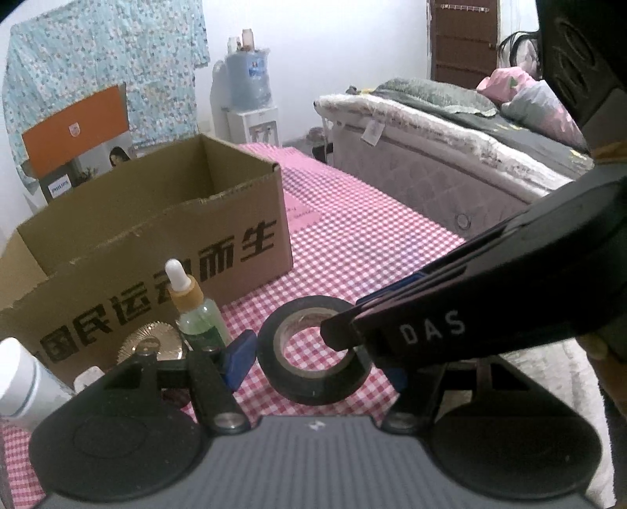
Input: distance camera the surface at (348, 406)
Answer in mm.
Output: roughly 190 millimeters
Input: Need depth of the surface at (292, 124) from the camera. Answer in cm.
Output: roughly 201.4 centimeters
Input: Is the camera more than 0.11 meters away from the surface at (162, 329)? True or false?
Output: true
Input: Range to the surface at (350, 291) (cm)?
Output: roughly 27.5 centimeters
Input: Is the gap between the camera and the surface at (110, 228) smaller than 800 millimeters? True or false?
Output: true
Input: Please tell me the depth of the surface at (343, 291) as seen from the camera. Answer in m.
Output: roughly 0.276 meters
